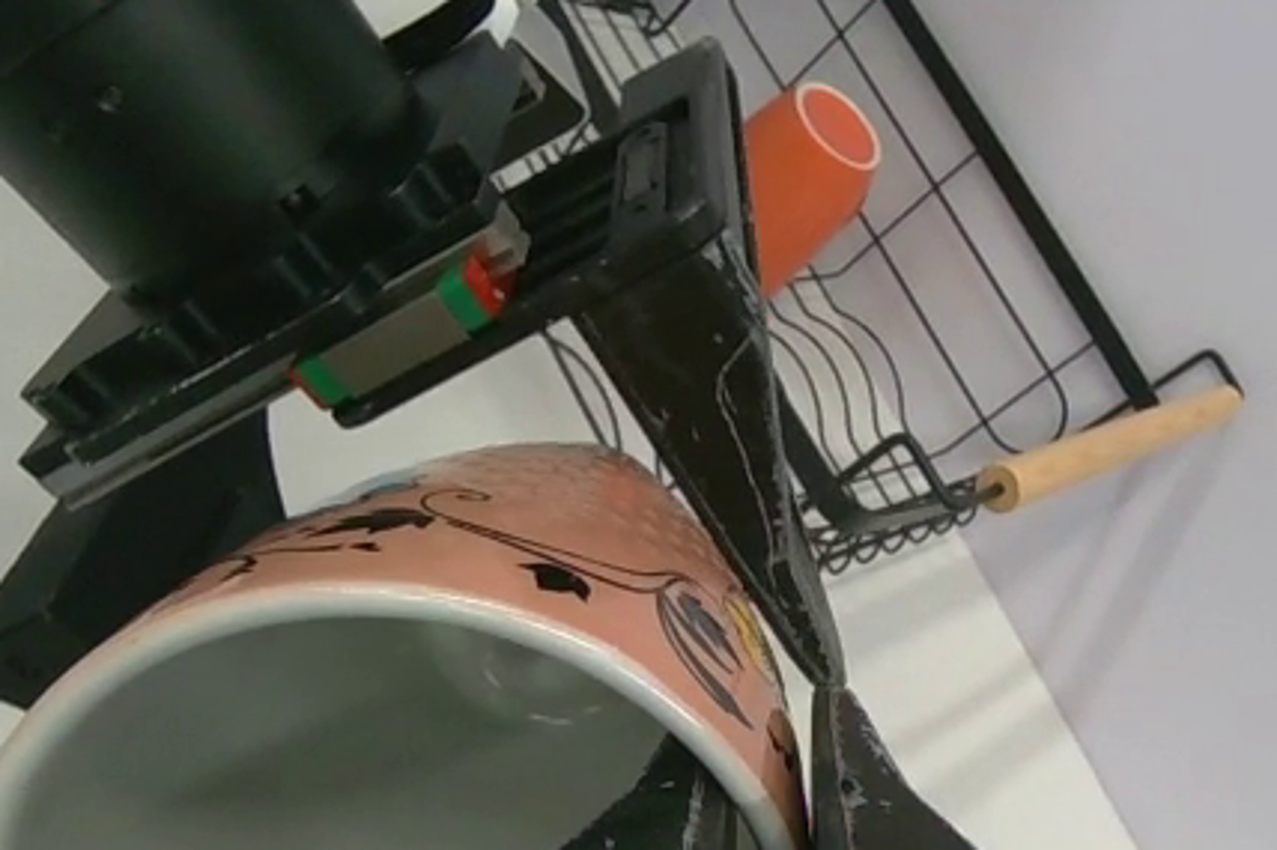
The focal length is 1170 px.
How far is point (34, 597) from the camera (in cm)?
18.1
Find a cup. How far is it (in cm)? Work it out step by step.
Position in the image: (813, 141)
Opposite edges: (806, 84), (821, 247)
Apparent size = √((821 − 806)² + (247 − 84)²) = 164 px
Physical size ≈ 8.4 cm
Distance from the camera = focal length × physical size ÷ apparent size = 1170 × 8.4 ÷ 164 = 59.9 cm
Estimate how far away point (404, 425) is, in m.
0.49
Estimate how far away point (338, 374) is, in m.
0.16
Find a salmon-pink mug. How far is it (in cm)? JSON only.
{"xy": [374, 714], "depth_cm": 18.1}
